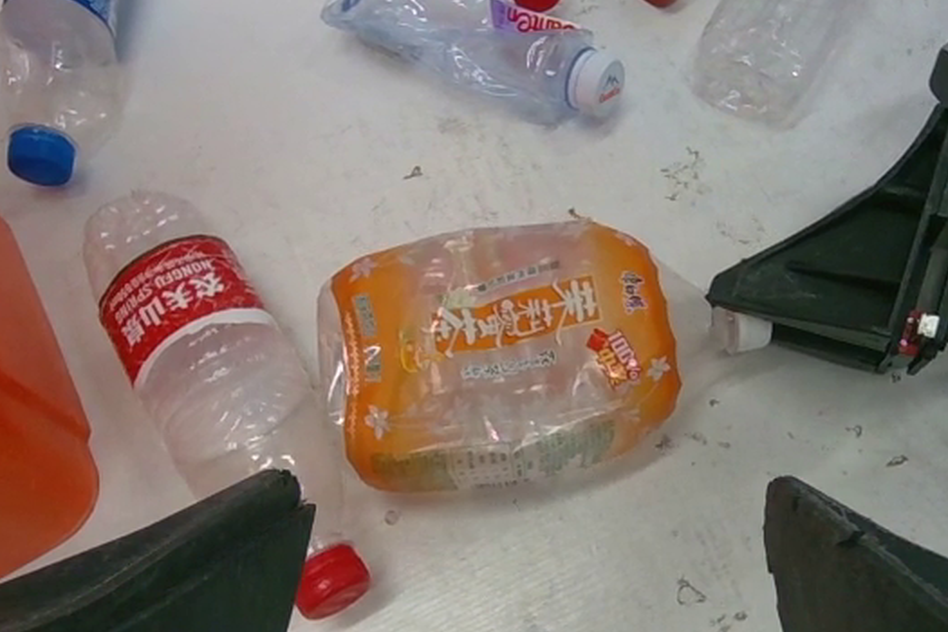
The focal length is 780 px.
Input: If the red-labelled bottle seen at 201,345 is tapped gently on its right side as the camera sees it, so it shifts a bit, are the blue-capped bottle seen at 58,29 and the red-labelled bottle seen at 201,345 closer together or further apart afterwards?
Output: Closer together
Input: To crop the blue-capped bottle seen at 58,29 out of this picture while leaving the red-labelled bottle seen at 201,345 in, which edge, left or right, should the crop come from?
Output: Left
